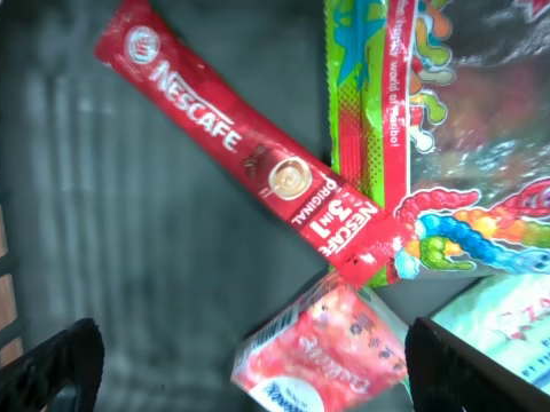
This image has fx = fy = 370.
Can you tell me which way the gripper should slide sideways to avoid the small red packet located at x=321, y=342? Left.
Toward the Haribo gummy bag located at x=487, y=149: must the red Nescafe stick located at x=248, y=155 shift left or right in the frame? Right.
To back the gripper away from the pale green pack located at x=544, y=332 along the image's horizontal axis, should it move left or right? Left.
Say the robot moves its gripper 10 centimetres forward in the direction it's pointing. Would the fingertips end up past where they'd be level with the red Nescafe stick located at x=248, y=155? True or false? True.
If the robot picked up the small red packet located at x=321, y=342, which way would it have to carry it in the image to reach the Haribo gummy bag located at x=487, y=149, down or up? Up.
